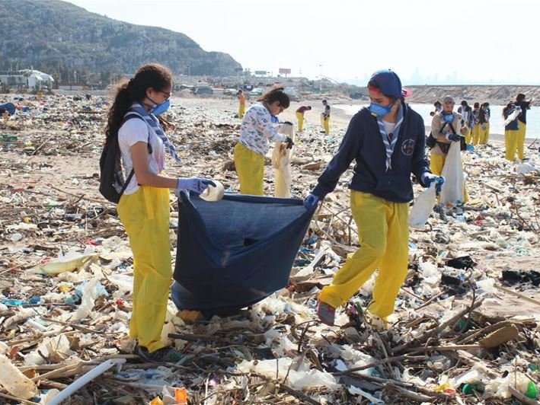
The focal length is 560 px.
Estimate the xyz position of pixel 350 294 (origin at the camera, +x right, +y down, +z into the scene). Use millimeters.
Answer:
(550, 631, 3830)

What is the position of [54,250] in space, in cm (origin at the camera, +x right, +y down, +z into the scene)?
(-220, 49, 577)

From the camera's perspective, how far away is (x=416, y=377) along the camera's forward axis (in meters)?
3.35

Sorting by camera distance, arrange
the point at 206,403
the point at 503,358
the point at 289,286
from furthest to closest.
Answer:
the point at 289,286, the point at 503,358, the point at 206,403

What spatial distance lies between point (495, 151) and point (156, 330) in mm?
16137

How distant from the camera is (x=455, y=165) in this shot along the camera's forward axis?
27.8ft

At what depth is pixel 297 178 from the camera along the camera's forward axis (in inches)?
417

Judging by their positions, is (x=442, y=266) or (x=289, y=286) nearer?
(x=289, y=286)

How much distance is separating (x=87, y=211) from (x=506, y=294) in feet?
16.4

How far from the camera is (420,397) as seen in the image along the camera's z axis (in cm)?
305

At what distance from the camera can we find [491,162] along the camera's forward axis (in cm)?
1371

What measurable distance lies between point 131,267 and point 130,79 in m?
2.30

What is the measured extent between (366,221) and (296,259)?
1923 mm

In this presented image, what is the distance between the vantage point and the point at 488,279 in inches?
205

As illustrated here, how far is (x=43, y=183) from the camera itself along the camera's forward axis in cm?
911

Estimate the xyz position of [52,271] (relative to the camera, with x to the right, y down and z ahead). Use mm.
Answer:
(-1910, 607, 4987)

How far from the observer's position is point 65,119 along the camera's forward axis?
67.5ft

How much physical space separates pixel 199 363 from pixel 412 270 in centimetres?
250

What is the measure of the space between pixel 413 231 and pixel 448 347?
3.61 metres

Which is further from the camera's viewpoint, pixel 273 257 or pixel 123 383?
pixel 273 257

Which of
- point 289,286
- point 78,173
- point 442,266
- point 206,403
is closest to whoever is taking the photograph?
point 206,403

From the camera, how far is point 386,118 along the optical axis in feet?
12.5

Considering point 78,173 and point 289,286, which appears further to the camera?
point 78,173
